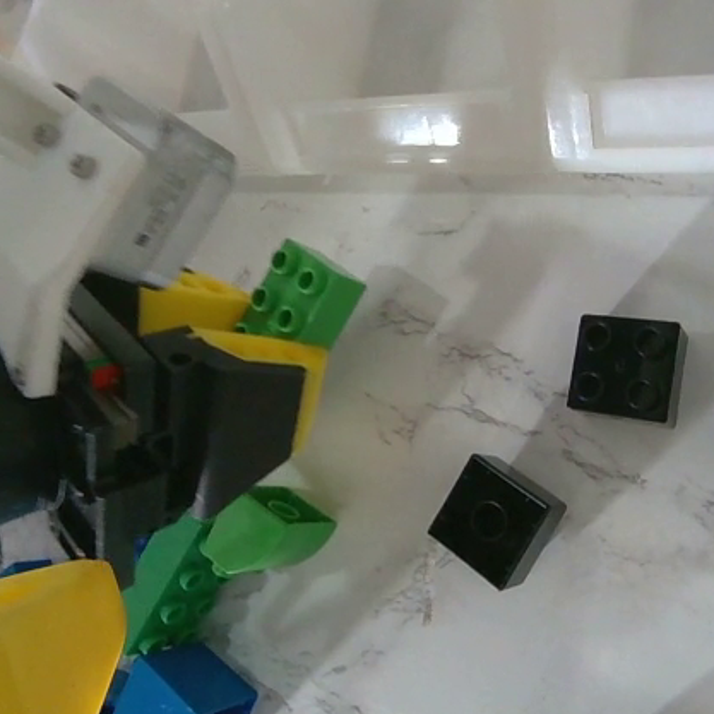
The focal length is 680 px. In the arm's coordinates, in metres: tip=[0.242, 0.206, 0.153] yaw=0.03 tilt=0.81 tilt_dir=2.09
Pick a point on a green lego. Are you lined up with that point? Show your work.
Green lego: pixel (305, 300)
Where the gripper would land if it went straight down: (652, 558)
Error right in the picture: about -0.107 m
Error up in the picture: about 0.089 m
Picture right, in the arm's axes = (cos(yaw), sin(yaw)) = (cos(0.03), sin(0.03)) = (1.000, 0.030)
Picture up, in the arm's axes = (-sin(yaw), cos(yaw)) = (-0.030, 1.000)
Move = error right * picture right + error up * picture up = -0.107 * (1.000, 0.030) + 0.089 * (-0.030, 1.000) = (-0.110, 0.086) m
Goal = tip + move = (0.242, 0.206) + (-0.110, 0.086) = (0.132, 0.292) m
Distance to move = sqrt((-0.110)^2 + 0.086^2) = 0.140 m
Lined up (within 0.02 m)? 0.140 >= 0.02, so no
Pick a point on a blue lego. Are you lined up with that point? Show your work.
Blue lego: pixel (184, 699)
Where the gripper would land if it went straight down: (652, 558)
Error right in the picture: about -0.166 m
Error up in the picture: about -0.052 m
Picture right, in the arm's axes = (cos(yaw), sin(yaw)) = (cos(0.03), sin(0.03)) = (1.000, 0.030)
Picture up, in the arm's axes = (-sin(yaw), cos(yaw)) = (-0.030, 1.000)
Move = error right * picture right + error up * picture up = -0.166 * (1.000, 0.030) + (-0.052) * (-0.030, 1.000) = (-0.164, -0.057) m
Goal = tip + move = (0.242, 0.206) + (-0.164, -0.057) = (0.078, 0.149) m
Distance to move = sqrt((-0.164)^2 + (-0.057)^2) = 0.174 m
Lined up (within 0.02 m)? 0.174 >= 0.02, so no
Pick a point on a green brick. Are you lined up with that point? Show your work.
Green brick: pixel (177, 588)
Where the gripper would land if it went straight down: (652, 558)
Error right in the picture: about -0.178 m
Error up in the picture: about -0.015 m
Picture right, in the arm's axes = (cos(yaw), sin(yaw)) = (cos(0.03), sin(0.03)) = (1.000, 0.030)
Picture up, in the arm's axes = (-sin(yaw), cos(yaw)) = (-0.030, 1.000)
Move = error right * picture right + error up * picture up = -0.178 * (1.000, 0.030) + (-0.015) * (-0.030, 1.000) = (-0.178, -0.020) m
Goal = tip + move = (0.242, 0.206) + (-0.178, -0.020) = (0.064, 0.186) m
Distance to move = sqrt((-0.178)^2 + (-0.020)^2) = 0.179 m
Lined up (within 0.02 m)? 0.179 >= 0.02, so no
